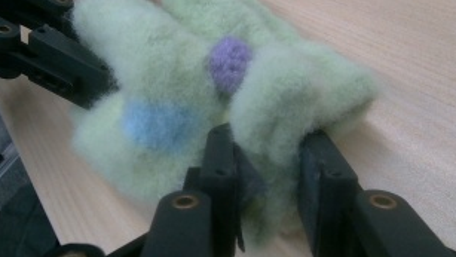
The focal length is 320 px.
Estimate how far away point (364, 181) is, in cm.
11.1
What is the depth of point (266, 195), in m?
0.09
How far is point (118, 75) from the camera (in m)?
0.11
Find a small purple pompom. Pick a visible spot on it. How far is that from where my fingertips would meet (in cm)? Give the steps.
Where the fingertips would meet: at (259, 146), depth ≈ 11.2 cm
Small purple pompom: at (230, 52), depth ≈ 11.1 cm
Forward = object depth - fingertip depth = 11.1 - 11.2 = -0.1 cm
Right of the fingertips ≈ -1.0 cm
Down from the fingertips ≈ -3.2 cm
Total distance = √(forward² + right² + down²) = √((-0.1)² + (-1.0)² + (-3.2)²) = 3.4 cm
